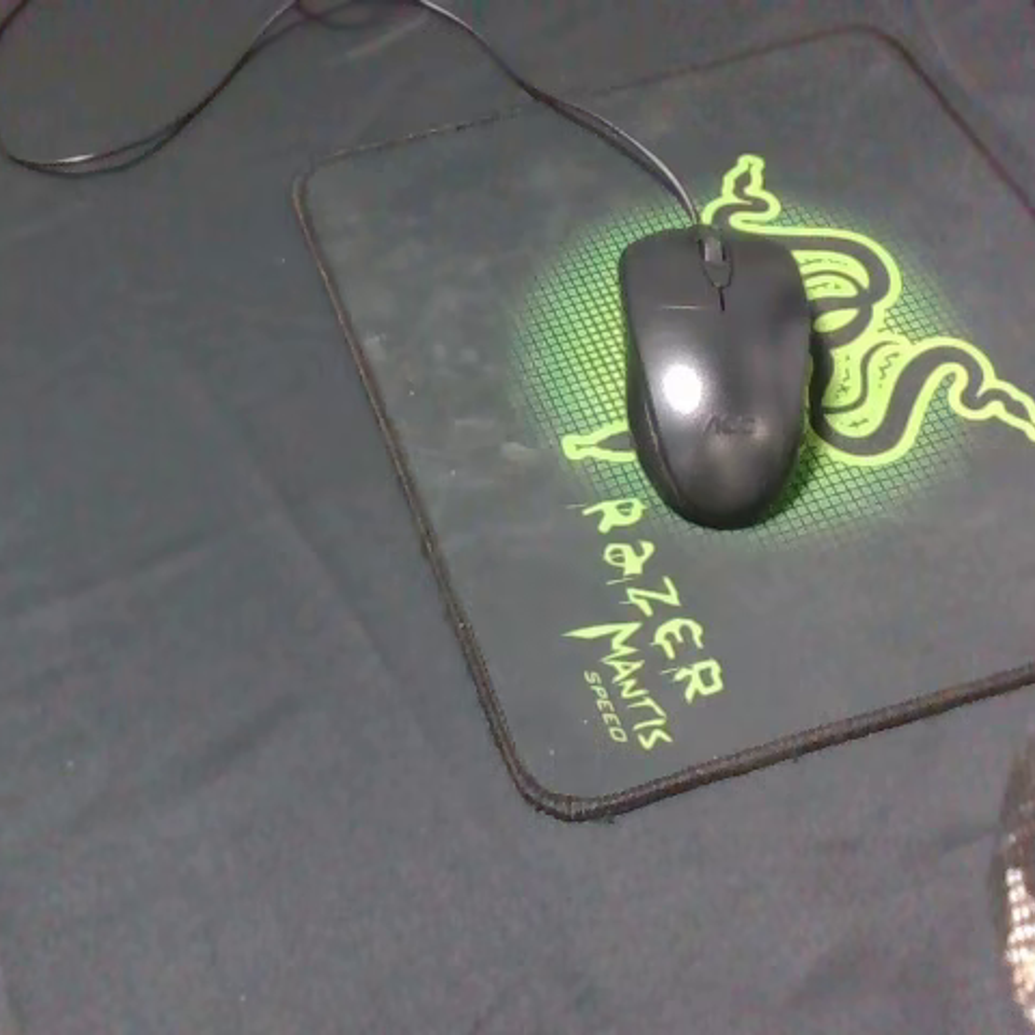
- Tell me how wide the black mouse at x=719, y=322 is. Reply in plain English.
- About 5.4 centimetres.
